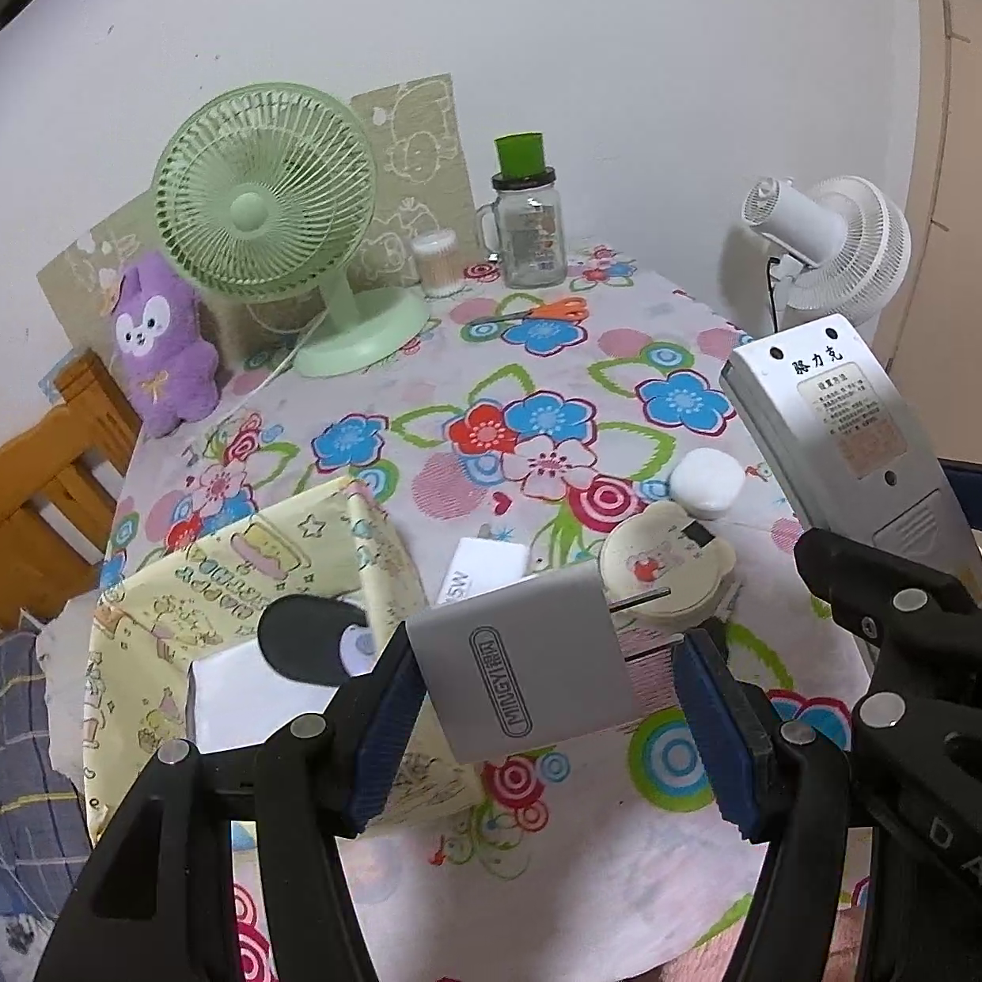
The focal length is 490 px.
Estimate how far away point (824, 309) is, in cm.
63.3
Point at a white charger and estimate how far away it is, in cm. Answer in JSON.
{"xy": [482, 567], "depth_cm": 27.4}
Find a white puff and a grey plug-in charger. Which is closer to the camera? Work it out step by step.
White puff: at (707, 472), depth ≈ 30.9 cm
Grey plug-in charger: at (521, 666), depth ≈ 10.0 cm
Comparison: 10.0 < 30.9
Answer: grey plug-in charger
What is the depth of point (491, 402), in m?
0.40
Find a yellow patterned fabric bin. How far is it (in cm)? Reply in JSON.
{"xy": [244, 571], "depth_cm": 23.4}
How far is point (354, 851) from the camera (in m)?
0.20
